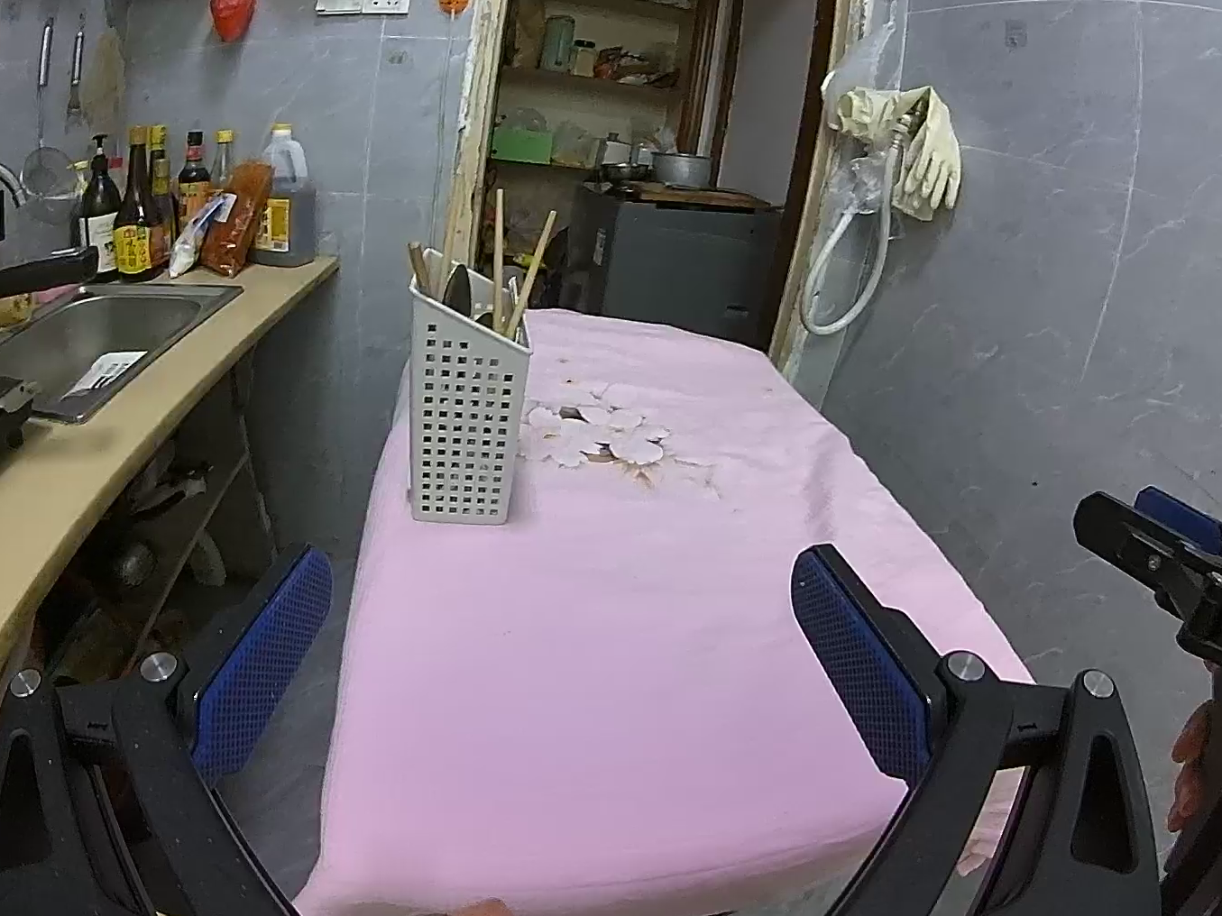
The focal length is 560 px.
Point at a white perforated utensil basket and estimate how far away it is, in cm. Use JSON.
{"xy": [468, 374], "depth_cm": 33.4}
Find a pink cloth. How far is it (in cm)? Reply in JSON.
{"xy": [588, 716], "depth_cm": 25.7}
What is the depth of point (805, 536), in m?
0.419
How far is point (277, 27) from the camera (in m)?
0.751
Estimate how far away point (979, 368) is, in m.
0.720
